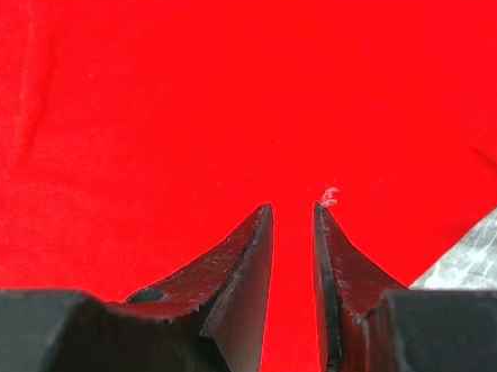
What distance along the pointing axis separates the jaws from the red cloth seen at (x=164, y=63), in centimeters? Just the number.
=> 10.7
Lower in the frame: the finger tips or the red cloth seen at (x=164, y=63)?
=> the finger tips
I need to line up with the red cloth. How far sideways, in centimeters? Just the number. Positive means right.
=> -7.1
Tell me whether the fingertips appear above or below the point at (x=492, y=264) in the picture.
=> above
